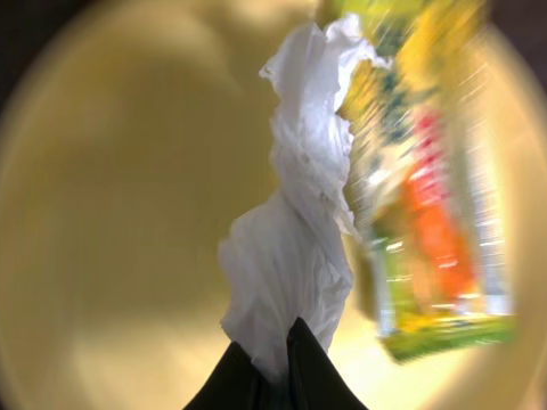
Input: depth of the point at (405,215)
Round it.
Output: The camera is 13 centimeters from the point at (405,215).
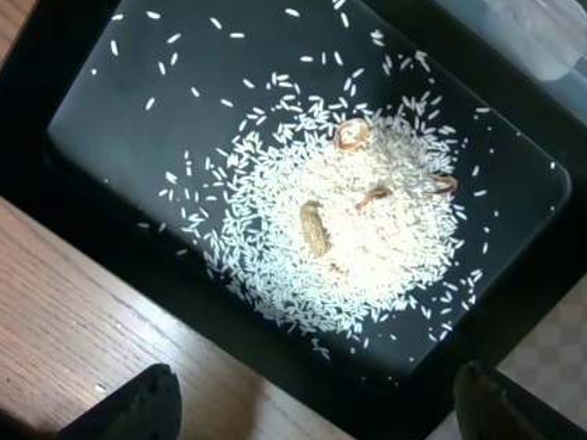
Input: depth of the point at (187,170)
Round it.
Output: The camera is 25 centimeters from the point at (187,170).
